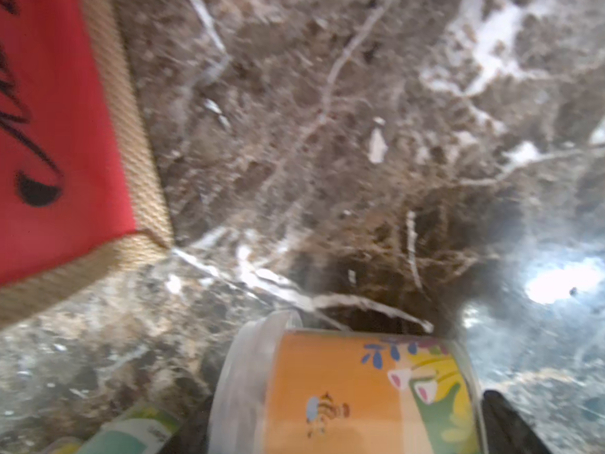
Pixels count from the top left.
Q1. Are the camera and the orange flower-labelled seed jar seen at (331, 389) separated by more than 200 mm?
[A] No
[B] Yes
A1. A

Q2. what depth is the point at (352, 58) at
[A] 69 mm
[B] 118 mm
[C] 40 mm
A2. B

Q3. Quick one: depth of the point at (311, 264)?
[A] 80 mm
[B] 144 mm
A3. B

